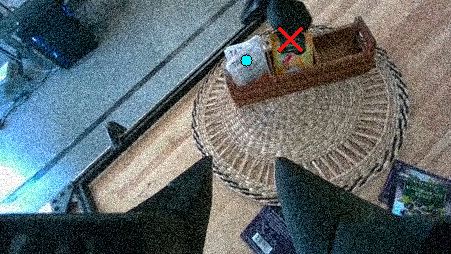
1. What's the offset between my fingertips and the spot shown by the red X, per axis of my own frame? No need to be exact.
9 centimeters to the right, 7 centimeters up and 30 centimeters forward, gripper frame.
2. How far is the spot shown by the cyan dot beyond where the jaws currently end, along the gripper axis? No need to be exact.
29 centimeters.
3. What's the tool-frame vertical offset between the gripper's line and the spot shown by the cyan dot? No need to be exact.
Just 3 centimeters up.
